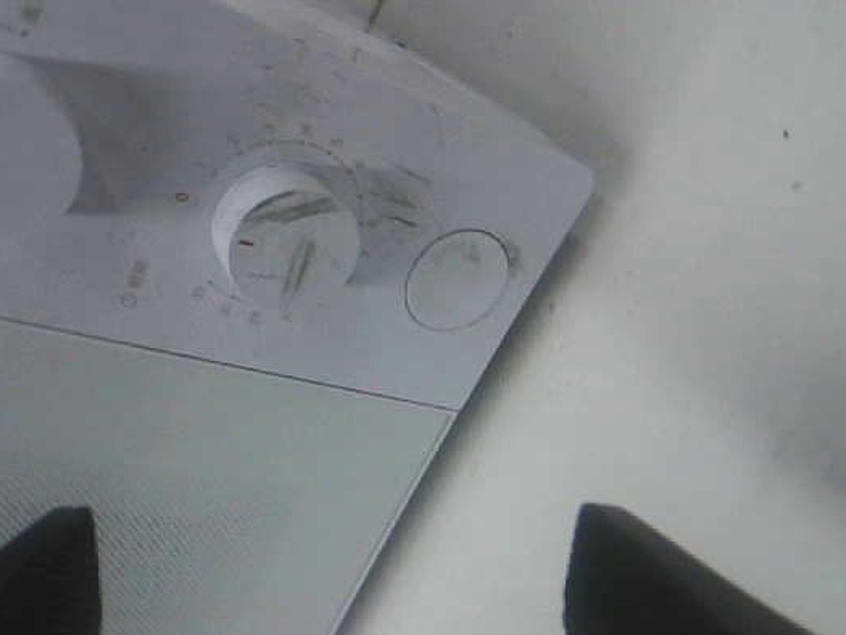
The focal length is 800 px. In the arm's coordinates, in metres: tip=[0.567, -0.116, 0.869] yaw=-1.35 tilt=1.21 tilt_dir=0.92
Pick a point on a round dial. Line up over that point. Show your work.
Round dial: pixel (286, 234)
Spot straight below the gripper: (820, 620)
Error right in the picture: about -0.047 m
Error up in the picture: about 0.092 m
Picture right, in the arm's axes = (cos(yaw), sin(yaw)) = (cos(-1.35), sin(-1.35)) = (0.219, -0.976)
Picture up, in the arm's axes = (-sin(yaw), cos(yaw)) = (0.976, 0.219)
Move = error right * picture right + error up * picture up = -0.047 * (0.219, -0.976) + 0.092 * (0.976, 0.219) = (0.079, 0.066) m
Goal = tip + move = (0.567, -0.116) + (0.079, 0.066) = (0.646, -0.050) m
Length of the move = sqrt(0.079^2 + 0.066^2) = 0.103 m
Lined up to begin with (within 0.02 m)? 0.103 >= 0.02, so no
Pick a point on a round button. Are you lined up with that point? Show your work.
Round button: pixel (456, 281)
Spot straight below the gripper: (820, 620)
Error right in the picture: about -0.059 m
Error up in the picture: about 0.103 m
Picture right, in the arm's axes = (cos(yaw), sin(yaw)) = (cos(-1.35), sin(-1.35)) = (0.219, -0.976)
Picture up, in the arm's axes = (-sin(yaw), cos(yaw)) = (0.976, 0.219)
Move = error right * picture right + error up * picture up = -0.059 * (0.219, -0.976) + 0.103 * (0.976, 0.219) = (0.088, 0.080) m
Goal = tip + move = (0.567, -0.116) + (0.088, 0.080) = (0.655, -0.036) m
Length of the move = sqrt(0.088^2 + 0.080^2) = 0.119 m
Lined up (within 0.02 m)? 0.119 >= 0.02, so no
